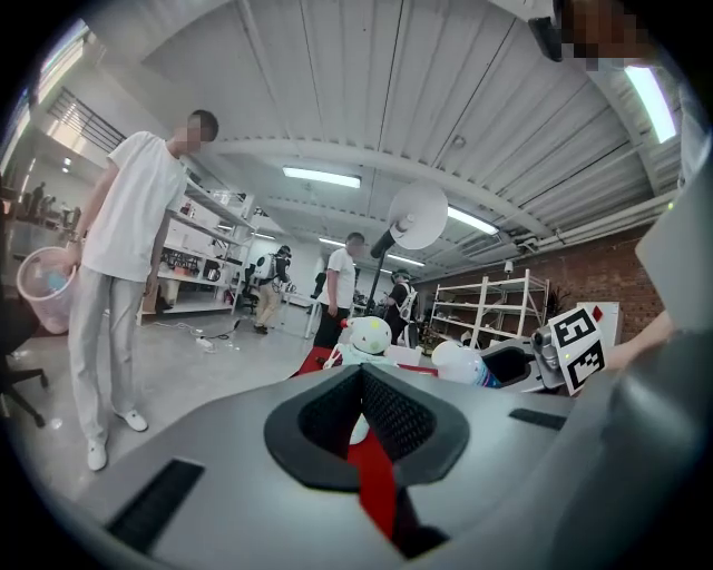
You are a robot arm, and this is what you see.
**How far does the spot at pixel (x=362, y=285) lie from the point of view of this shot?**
around 19.2 feet

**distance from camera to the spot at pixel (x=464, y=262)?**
around 14.5 feet

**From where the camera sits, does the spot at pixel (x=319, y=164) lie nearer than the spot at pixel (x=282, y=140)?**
no

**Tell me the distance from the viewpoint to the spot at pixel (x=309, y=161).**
around 7.5 feet

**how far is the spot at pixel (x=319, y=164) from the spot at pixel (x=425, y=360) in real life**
around 14.5 feet

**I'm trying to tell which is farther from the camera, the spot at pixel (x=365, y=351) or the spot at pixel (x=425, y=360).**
the spot at pixel (x=425, y=360)

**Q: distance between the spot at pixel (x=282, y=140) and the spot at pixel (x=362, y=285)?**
around 15.4 feet

